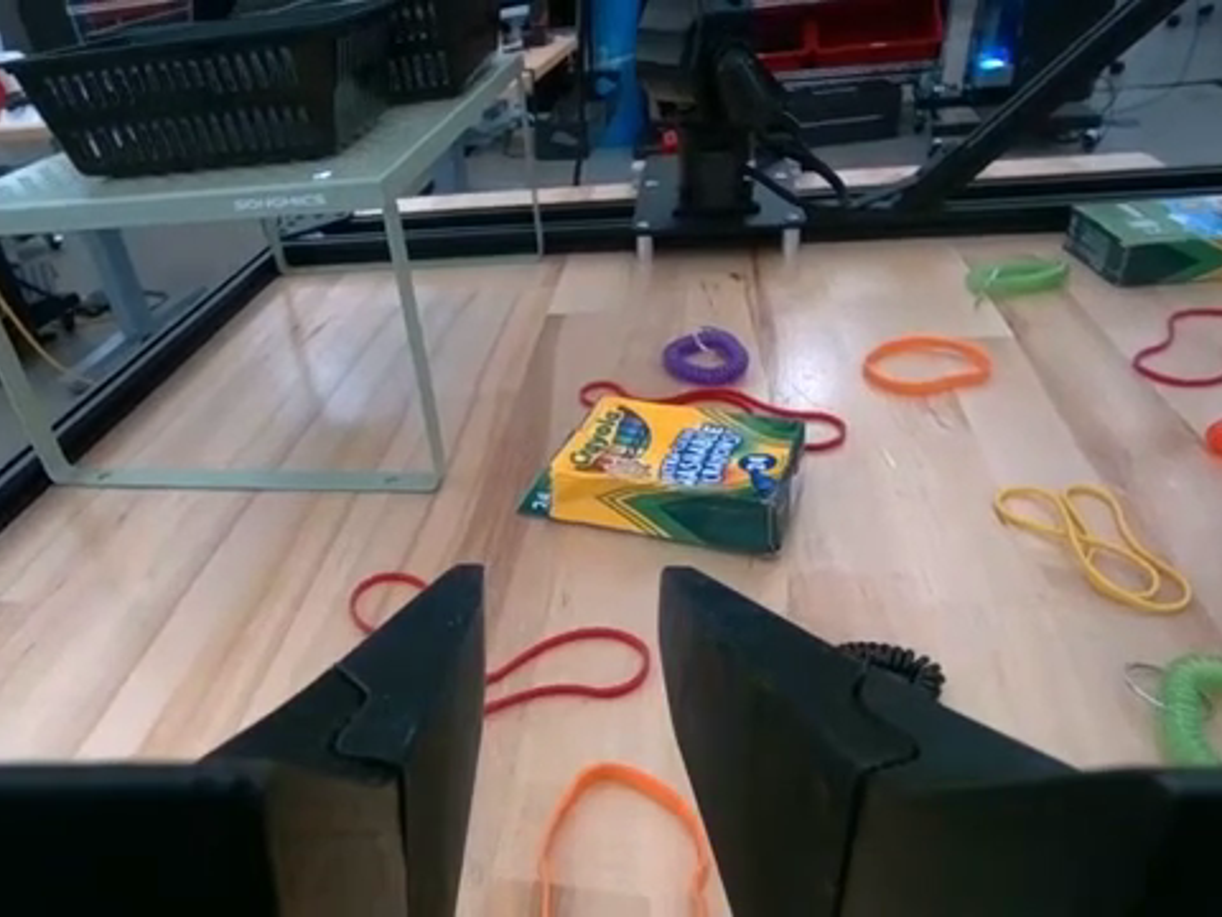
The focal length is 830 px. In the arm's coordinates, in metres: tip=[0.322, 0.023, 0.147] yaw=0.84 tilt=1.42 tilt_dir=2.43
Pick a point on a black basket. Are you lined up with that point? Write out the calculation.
Black basket: pixel (253, 90)
Where the gripper would land if it went straight down: below the image
Error right in the image ≈ -0.106 m
Error up in the image ≈ 0.288 m
Image right, in the arm's axes = (cos(yaw), sin(yaw)) = (cos(0.84), sin(0.84)) = (0.667, 0.745)
Image up, in the arm's axes = (-sin(yaw), cos(yaw)) = (-0.745, 0.667)
Move = error right × image right + error up × image up = -0.106 × (0.667, 0.745) + 0.288 × (-0.745, 0.667) = (-0.285, 0.113) m
New position = tip + move = (0.322, 0.023) + (-0.285, 0.113) = (0.037, 0.136) m
Length of the move = √((-0.285)² + 0.113²) = 0.307 m
Lined up (within 0.02 m)? 0.307 ≥ 0.02, so no
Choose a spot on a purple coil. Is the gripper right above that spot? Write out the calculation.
Purple coil: pixel (711, 342)
Where the gripper would land if it went straight down: below the image
Error right in the image ≈ 0.098 m
Error up in the image ≈ 0.374 m
Image right, in the arm's axes = (cos(yaw), sin(yaw)) = (cos(0.84), sin(0.84)) = (0.667, 0.745)
Image up, in the arm's axes = (-sin(yaw), cos(yaw)) = (-0.745, 0.667)
Move = error right × image right + error up × image up = 0.098 × (0.667, 0.745) + 0.374 × (-0.745, 0.667) = (-0.213, 0.322) m
New position = tip + move = (0.322, 0.023) + (-0.213, 0.322) = (0.109, 0.345) m
Length of the move = √((-0.213)² + 0.322²) = 0.386 m
Lined up (within 0.02 m)? 0.386 ≥ 0.02, so no
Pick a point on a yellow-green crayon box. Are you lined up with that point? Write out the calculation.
Yellow-green crayon box: pixel (673, 472)
Where the gripper would land if it went straight down: below the image
Error right in the image ≈ 0.048 m
Error up in the image ≈ 0.223 m
Image right, in the arm's axes = (cos(yaw), sin(yaw)) = (cos(0.84), sin(0.84)) = (0.667, 0.745)
Image up, in the arm's axes = (-sin(yaw), cos(yaw)) = (-0.745, 0.667)
Move = error right × image right + error up × image up = 0.048 × (0.667, 0.745) + 0.223 × (-0.745, 0.667) = (-0.134, 0.185) m
New position = tip + move = (0.322, 0.023) + (-0.134, 0.185) = (0.188, 0.208) m
Length of the move = √((-0.134)² + 0.185²) = 0.228 m
Lined up (within 0.02 m)? 0.228 ≥ 0.02, so no
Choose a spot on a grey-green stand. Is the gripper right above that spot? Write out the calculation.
Grey-green stand: pixel (44, 199)
Where the gripper would land if it went straight down: below the image
Error right in the image ≈ -0.211 m
Error up in the image ≈ 0.289 m
Image right, in the arm's axes = (cos(yaw), sin(yaw)) = (cos(0.84), sin(0.84)) = (0.667, 0.745)
Image up, in the arm's axes = (-sin(yaw), cos(yaw)) = (-0.745, 0.667)
Move = error right × image right + error up × image up = -0.211 × (0.667, 0.745) + 0.289 × (-0.745, 0.667) = (-0.356, 0.036) m
New position = tip + move = (0.322, 0.023) + (-0.356, 0.036) = (-0.034, 0.059) m
Length of the move = √((-0.356)² + 0.036²) = 0.358 m
Lined up (within 0.02 m)? 0.358 ≥ 0.02, so no
